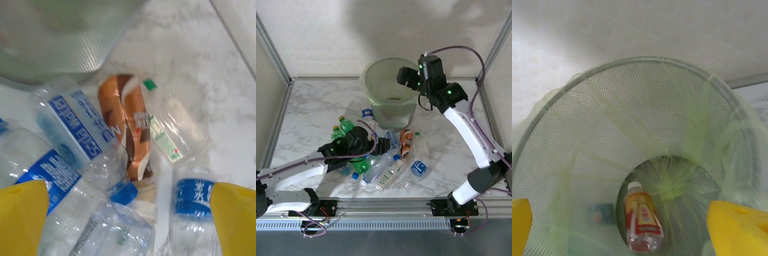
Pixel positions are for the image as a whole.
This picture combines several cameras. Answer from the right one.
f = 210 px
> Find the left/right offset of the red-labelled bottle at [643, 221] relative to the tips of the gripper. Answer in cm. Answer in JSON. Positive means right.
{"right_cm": 4}
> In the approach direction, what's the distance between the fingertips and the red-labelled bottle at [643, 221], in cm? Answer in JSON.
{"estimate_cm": 21}
